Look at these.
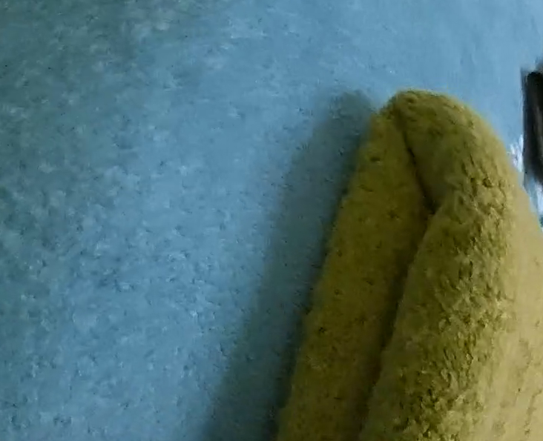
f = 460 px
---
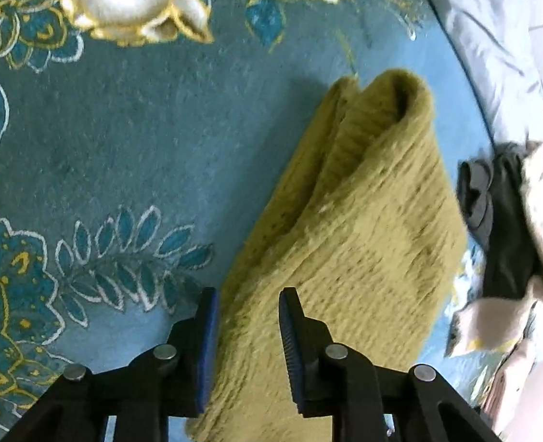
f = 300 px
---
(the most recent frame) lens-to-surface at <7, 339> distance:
124 millimeters
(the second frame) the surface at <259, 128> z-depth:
209 millimeters
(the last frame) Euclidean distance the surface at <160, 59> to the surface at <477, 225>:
486 millimeters
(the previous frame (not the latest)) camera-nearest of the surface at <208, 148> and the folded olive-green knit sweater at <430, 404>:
the folded olive-green knit sweater at <430, 404>
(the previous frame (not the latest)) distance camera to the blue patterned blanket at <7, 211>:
88 millimeters
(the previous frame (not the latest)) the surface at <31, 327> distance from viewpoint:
88 millimeters
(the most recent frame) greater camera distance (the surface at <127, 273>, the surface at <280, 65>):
the surface at <280, 65>
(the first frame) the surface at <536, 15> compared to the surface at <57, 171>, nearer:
the surface at <57, 171>
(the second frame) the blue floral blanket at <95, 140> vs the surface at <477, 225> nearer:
the blue floral blanket at <95, 140>
